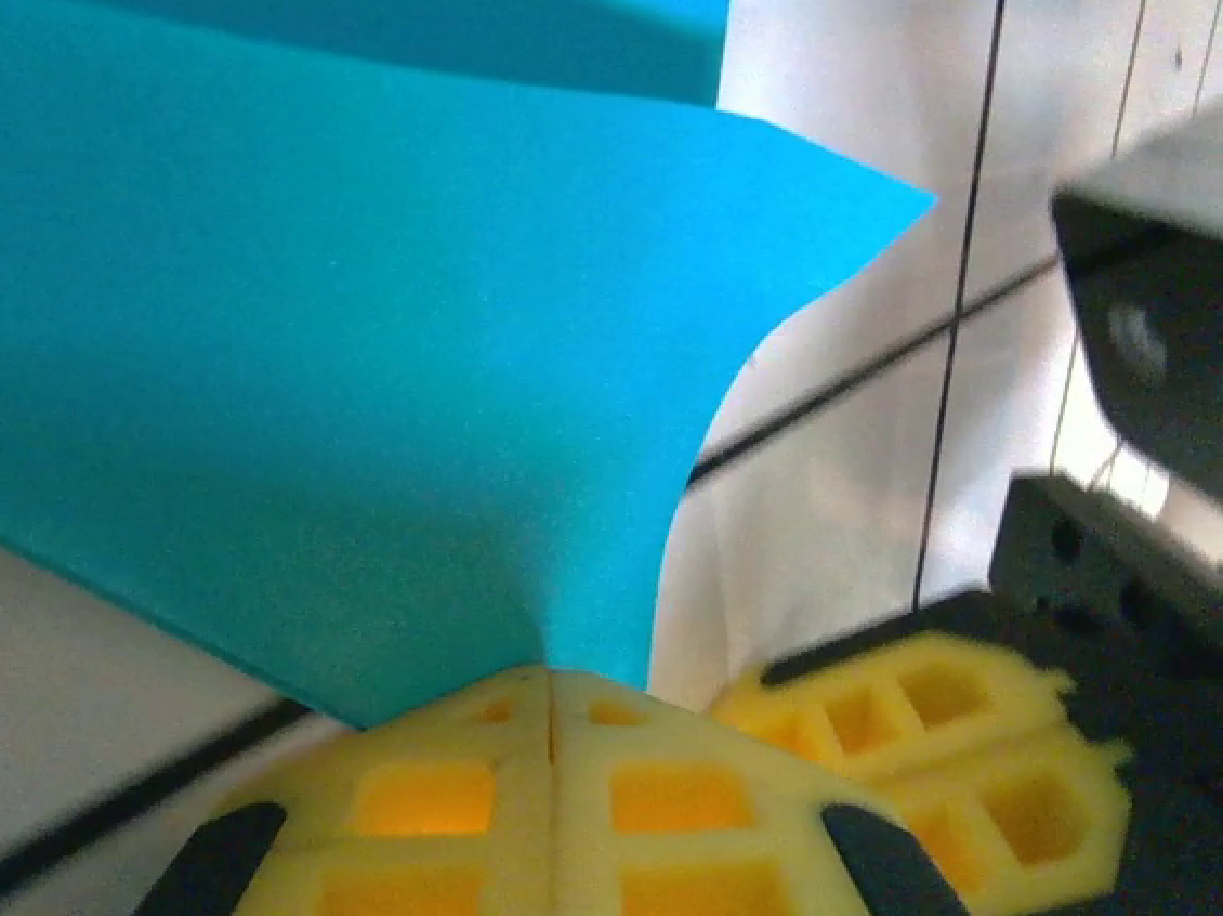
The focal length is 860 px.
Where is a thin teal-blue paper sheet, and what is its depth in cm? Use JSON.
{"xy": [336, 358], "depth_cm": 6.4}
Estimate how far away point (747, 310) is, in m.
0.105
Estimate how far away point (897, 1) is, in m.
0.118
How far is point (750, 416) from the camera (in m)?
0.115
